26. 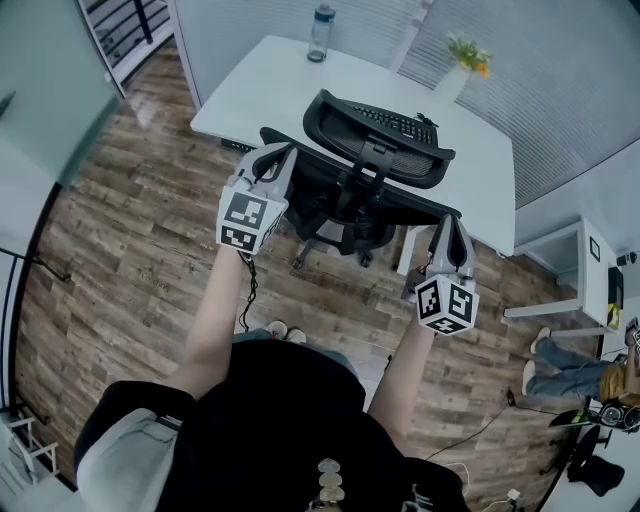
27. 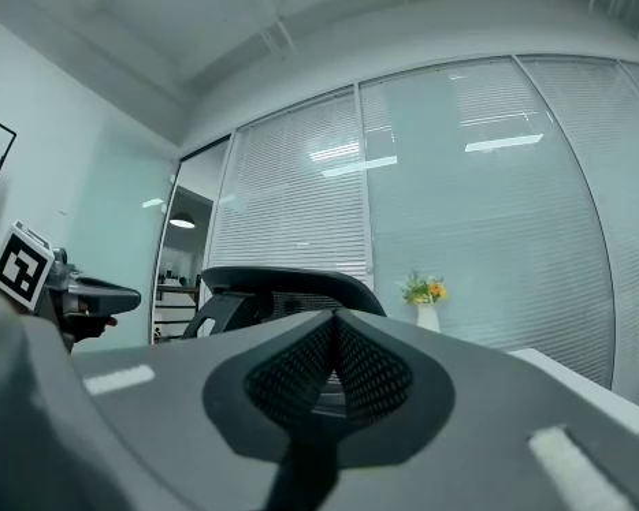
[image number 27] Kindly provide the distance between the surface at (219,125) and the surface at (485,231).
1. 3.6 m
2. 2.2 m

2.

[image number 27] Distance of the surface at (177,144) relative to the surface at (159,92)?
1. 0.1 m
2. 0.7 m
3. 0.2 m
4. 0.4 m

2.

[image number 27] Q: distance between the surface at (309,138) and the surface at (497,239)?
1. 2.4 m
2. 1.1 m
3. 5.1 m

2.

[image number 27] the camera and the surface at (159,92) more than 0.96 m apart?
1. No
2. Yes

2.

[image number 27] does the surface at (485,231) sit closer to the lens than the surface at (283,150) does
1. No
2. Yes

2.

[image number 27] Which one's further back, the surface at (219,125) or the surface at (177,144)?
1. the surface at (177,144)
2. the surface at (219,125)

1.

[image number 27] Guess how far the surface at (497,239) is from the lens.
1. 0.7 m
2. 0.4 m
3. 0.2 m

1.

